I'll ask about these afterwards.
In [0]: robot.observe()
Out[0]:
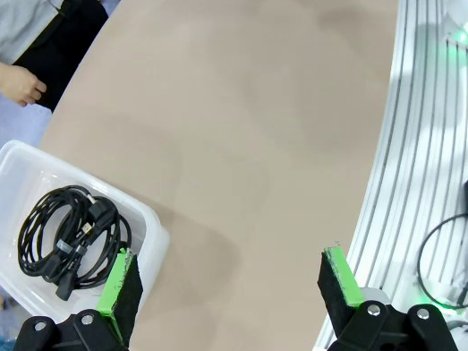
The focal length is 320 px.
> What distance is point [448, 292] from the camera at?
approx. 0.502 metres
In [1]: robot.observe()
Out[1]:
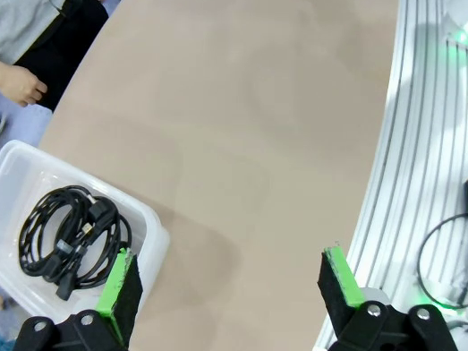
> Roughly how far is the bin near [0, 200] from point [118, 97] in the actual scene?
approx. 0.288 metres
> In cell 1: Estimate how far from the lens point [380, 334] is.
approx. 0.088 metres
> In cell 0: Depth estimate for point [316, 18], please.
approx. 0.547 metres
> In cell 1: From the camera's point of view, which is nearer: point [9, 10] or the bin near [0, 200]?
the bin near [0, 200]
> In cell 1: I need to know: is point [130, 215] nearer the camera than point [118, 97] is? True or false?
true
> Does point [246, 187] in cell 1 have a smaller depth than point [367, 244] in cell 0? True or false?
true
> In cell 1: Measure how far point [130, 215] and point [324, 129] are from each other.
approx. 0.330 metres
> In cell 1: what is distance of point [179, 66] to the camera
approx. 0.564 metres
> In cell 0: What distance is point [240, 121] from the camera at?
approx. 0.513 metres
